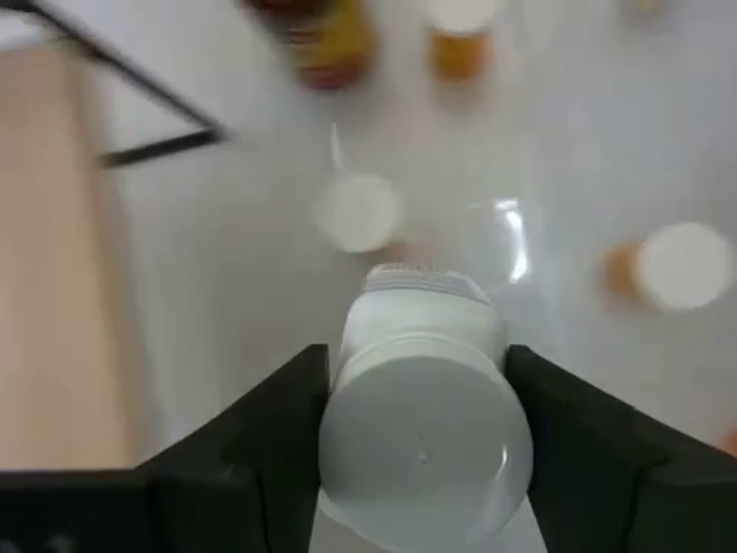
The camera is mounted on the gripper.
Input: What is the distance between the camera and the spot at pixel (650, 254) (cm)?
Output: about 25.8 cm
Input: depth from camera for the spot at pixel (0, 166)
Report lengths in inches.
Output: about 8.9 in
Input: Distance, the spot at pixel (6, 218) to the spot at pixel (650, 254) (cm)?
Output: about 31.3 cm
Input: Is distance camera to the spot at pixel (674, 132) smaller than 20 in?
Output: yes
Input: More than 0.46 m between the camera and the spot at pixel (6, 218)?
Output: no
